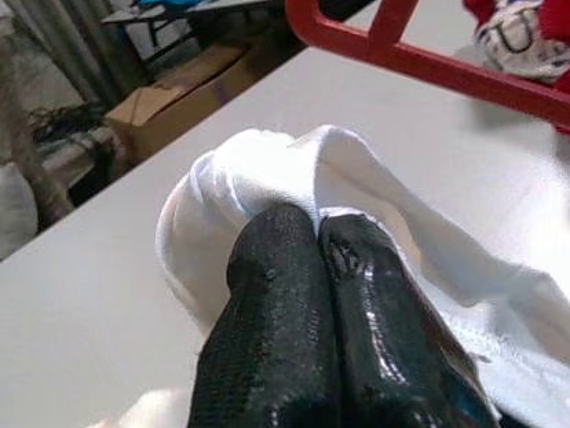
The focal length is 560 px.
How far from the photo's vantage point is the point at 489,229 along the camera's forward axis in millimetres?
391

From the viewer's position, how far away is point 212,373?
6.3 cm

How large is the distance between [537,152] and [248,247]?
1.340ft

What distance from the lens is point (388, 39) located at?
10.8cm

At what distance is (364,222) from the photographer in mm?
86

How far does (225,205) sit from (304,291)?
44 millimetres

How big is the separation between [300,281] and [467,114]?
0.484m

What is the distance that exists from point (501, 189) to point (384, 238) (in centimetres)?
36.6

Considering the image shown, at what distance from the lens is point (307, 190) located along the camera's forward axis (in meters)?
0.098

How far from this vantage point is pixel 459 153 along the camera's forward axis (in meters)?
0.472

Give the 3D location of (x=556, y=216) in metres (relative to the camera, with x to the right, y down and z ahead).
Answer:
(0.180, 0.002, 0.375)

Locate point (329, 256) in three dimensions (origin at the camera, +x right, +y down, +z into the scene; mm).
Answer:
(6, 6, 80)

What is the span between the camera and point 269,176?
10.3cm

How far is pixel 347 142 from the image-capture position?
132 mm

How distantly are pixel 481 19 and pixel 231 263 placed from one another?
532 millimetres

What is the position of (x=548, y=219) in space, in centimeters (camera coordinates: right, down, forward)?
(17.6, 0.3, 37.7)

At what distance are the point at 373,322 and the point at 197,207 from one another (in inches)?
2.39

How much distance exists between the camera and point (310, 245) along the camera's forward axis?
79 millimetres
